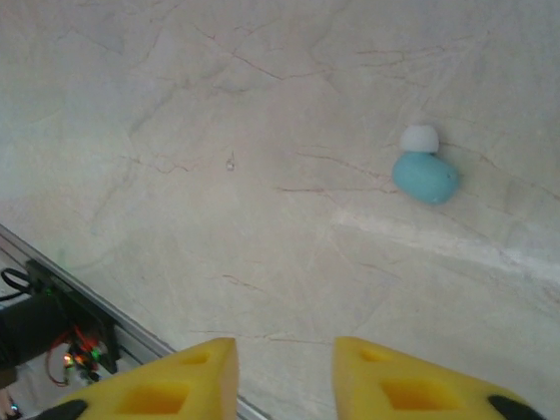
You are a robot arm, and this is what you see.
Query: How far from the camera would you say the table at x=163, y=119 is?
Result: Approximately 22.8 cm.
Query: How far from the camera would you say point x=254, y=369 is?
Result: Approximately 24.5 cm.
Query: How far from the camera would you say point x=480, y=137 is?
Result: Approximately 12.4 cm.
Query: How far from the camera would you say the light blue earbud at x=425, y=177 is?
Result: Approximately 12.6 cm.
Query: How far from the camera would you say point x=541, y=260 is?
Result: Approximately 12.3 cm.
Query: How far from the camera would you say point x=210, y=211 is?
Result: Approximately 22.5 cm.
